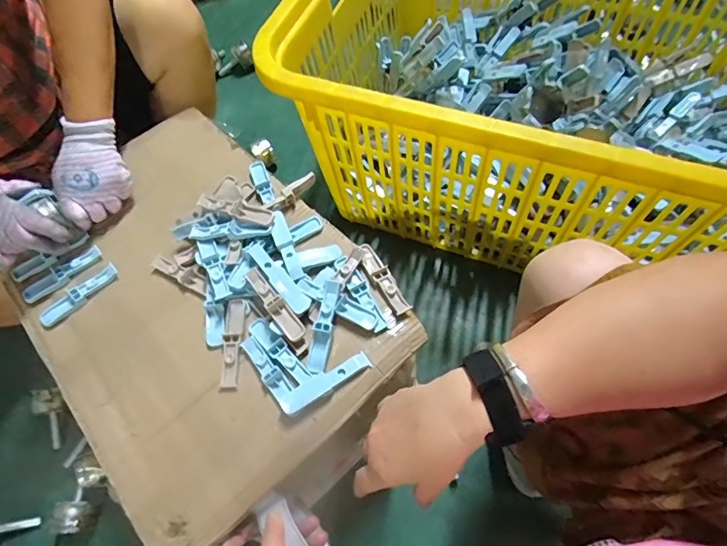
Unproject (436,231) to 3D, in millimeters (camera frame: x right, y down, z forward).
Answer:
(135, -77, 809)

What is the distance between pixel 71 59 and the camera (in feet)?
1.832

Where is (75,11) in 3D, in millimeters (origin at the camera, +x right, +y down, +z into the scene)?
(-355, -322, 542)

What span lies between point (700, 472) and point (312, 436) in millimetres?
322

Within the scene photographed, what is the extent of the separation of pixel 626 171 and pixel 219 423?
19.70 inches

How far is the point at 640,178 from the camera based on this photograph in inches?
18.05

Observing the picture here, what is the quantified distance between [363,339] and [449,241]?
41.4 cm

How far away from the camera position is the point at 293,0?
643 mm

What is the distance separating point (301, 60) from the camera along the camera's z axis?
0.690m

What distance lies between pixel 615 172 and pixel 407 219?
407 millimetres

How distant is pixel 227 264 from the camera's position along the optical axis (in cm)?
51.7

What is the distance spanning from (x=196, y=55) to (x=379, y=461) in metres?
0.656

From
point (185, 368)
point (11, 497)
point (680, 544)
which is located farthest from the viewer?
point (11, 497)

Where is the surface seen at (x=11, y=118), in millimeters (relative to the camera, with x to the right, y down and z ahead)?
(-511, -224, 637)

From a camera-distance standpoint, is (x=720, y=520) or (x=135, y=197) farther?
(x=135, y=197)

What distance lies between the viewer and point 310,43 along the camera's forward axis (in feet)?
2.301

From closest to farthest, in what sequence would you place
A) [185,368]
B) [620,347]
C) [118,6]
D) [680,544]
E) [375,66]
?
[620,347] < [680,544] < [185,368] < [118,6] < [375,66]

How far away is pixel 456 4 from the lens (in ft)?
3.376

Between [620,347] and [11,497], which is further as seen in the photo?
[11,497]

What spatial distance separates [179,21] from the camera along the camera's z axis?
2.118 feet

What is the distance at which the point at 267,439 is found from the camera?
17.59 inches

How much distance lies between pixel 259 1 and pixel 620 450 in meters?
1.718

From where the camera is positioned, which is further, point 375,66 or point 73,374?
point 375,66
